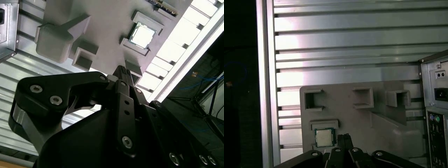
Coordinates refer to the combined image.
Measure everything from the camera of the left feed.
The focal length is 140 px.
The estimated depth of the cpu located at (142, 35) from the camera is 24.1 cm.
Along the camera's viewing axis, pixel (153, 126) is 8.1 cm out.
Between pixel (212, 126) and pixel (122, 82), the one that lies farther from the camera is pixel (212, 126).
Taking depth into account, pixel (196, 112) and the cpu located at (142, 35) are 116.0 cm apart.
Along the camera's viewing axis, pixel (136, 65) is 28.6 cm out.
Pixel (186, 126) appears at a camera distance of 154.0 cm.
From the look of it, pixel (196, 112) is 114.1 cm from the camera.
Pixel (81, 11) is at a depth of 23.7 cm.
